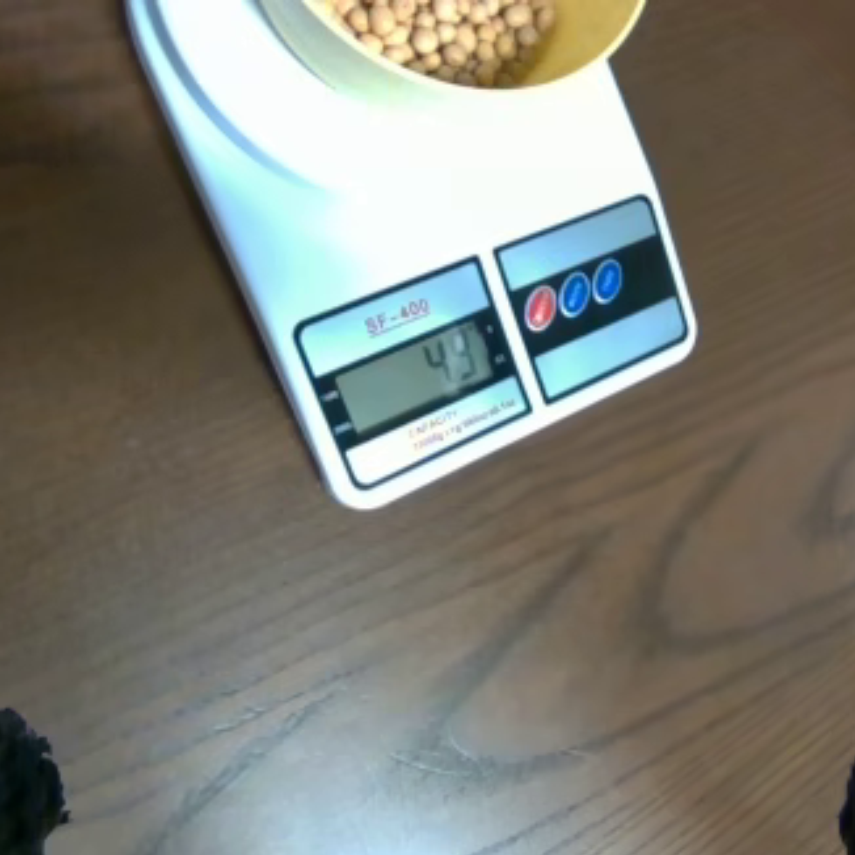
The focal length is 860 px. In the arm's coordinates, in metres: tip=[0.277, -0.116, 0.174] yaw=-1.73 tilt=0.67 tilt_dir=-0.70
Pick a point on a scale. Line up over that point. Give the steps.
Scale: pixel (447, 245)
Going straight down, the gripper lands at: (232, 635)
Error right in the picture ≈ 0.059 m
Error up in the picture ≈ 0.125 m
Picture right, in the arm's axes = (cos(yaw), sin(yaw)) = (cos(-1.73), sin(-1.73)) = (-0.159, -0.987)
Picture up, in the arm's axes = (-sin(yaw), cos(yaw)) = (0.987, -0.159)
Move = error right * picture right + error up * picture up = 0.059 * (-0.159, -0.987) + 0.125 * (0.987, -0.159) = (0.114, -0.078) m
Goal = tip + move = (0.277, -0.116) + (0.114, -0.078) = (0.391, -0.194) m
Length of the move = sqrt(0.114^2 + (-0.078)^2) = 0.138 m
Lined up to begin with (within 0.02 m)? 0.138 >= 0.02, so no
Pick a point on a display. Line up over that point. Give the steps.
Display: pixel (418, 376)
Going straight down, the gripper lands at: (232, 635)
Error right in the picture ≈ 0.053 m
Error up in the picture ≈ 0.082 m
Picture right, in the arm's axes = (cos(yaw), sin(yaw)) = (cos(-1.73), sin(-1.73)) = (-0.159, -0.987)
Picture up, in the arm's axes = (-sin(yaw), cos(yaw)) = (0.987, -0.159)
Move = error right * picture right + error up * picture up = 0.053 * (-0.159, -0.987) + 0.082 * (0.987, -0.159) = (0.073, -0.065) m
Goal = tip + move = (0.277, -0.116) + (0.073, -0.065) = (0.350, -0.181) m
Length of the move = sqrt(0.073^2 + (-0.065)^2) = 0.098 m
Lined up to begin with (within 0.02 m)? 0.098 >= 0.02, so no
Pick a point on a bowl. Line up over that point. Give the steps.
Bowl: pixel (373, 74)
Going straight down, the gripper lands at: (232, 635)
Error right in the picture ≈ 0.018 m
Error up in the picture ≈ 0.145 m
Picture right, in the arm's axes = (cos(yaw), sin(yaw)) = (cos(-1.73), sin(-1.73)) = (-0.159, -0.987)
Picture up, in the arm's axes = (-sin(yaw), cos(yaw)) = (0.987, -0.159)
Move = error right * picture right + error up * picture up = 0.018 * (-0.159, -0.987) + 0.145 * (0.987, -0.159) = (0.140, -0.041) m
Goal = tip + move = (0.277, -0.116) + (0.140, -0.041) = (0.417, -0.157) m
Length of the move = sqrt(0.140^2 + (-0.041)^2) = 0.146 m
Lined up to begin with (within 0.02 m)? 0.146 >= 0.02, so no
